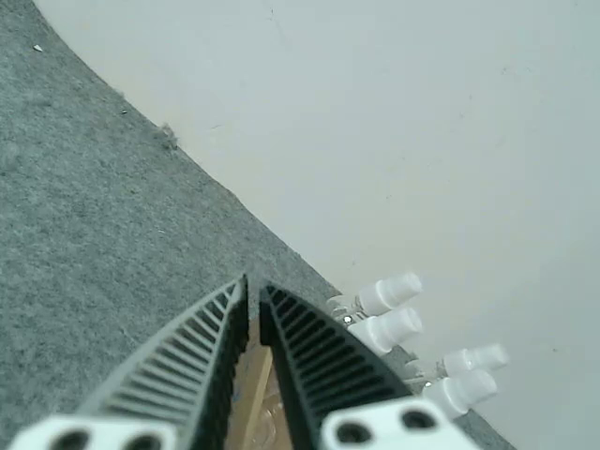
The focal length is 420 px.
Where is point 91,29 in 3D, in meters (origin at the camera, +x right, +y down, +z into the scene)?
(-0.219, -0.215, 0.455)

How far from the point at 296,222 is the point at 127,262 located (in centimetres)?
24.5

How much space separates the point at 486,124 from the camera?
42.4 centimetres

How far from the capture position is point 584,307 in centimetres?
45.8

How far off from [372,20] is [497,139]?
17.0 centimetres

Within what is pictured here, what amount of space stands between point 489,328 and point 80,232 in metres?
0.44

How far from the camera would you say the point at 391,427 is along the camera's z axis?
2.83 inches

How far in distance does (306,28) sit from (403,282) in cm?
28.7

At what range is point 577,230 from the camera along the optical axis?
43.3 centimetres

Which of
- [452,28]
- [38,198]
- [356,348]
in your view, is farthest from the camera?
[452,28]

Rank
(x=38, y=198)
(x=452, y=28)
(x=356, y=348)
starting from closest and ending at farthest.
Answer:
(x=356, y=348) → (x=38, y=198) → (x=452, y=28)

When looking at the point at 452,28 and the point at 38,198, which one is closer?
the point at 38,198

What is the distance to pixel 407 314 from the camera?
250 mm

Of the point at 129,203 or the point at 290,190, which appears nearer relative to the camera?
the point at 129,203

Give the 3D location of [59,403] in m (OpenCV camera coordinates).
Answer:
(-0.115, 0.084, 0.206)

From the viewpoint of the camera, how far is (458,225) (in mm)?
461

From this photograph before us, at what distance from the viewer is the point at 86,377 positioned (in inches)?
8.75

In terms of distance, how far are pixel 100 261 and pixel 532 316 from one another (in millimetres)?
447

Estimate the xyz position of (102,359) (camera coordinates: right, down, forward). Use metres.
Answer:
(-0.106, 0.071, 0.234)

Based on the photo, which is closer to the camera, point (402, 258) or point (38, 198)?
point (38, 198)

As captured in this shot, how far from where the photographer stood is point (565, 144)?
1.350 ft

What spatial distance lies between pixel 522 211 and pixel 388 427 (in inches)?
17.04

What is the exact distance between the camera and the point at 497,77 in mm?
409
